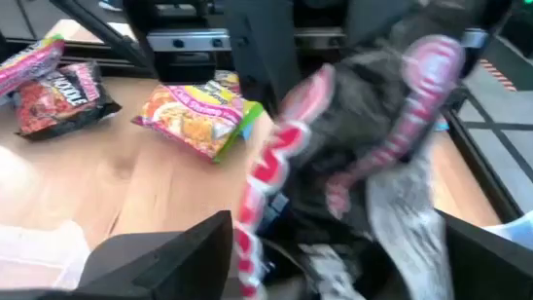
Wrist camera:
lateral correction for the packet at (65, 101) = left
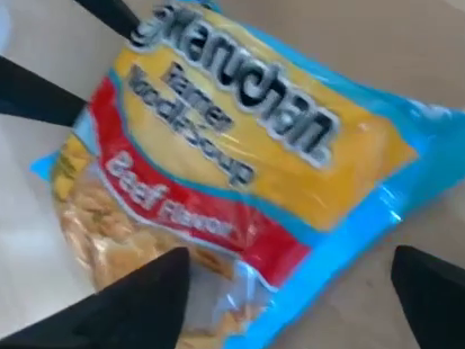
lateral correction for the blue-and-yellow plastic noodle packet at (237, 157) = left
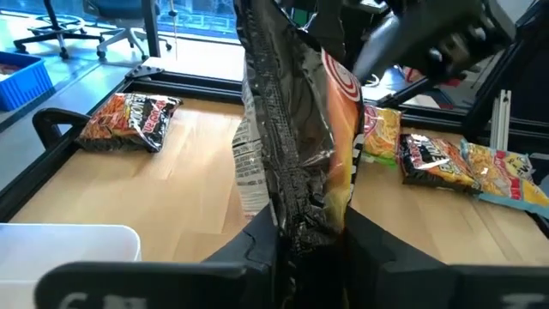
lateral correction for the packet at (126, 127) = left
